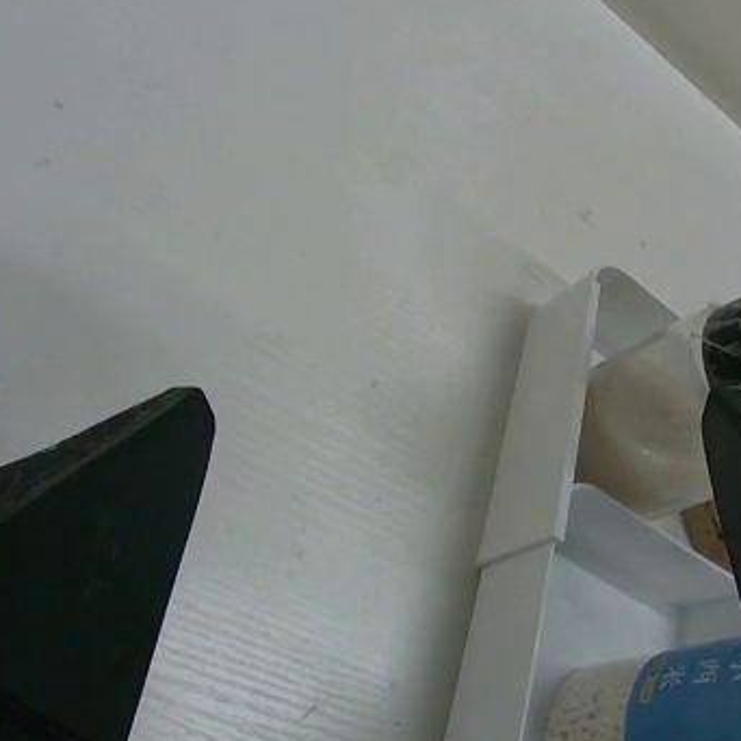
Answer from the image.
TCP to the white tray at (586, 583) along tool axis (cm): 4.3
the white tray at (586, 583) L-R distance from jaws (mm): right by 45
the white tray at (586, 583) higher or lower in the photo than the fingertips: lower
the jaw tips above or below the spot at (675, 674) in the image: above
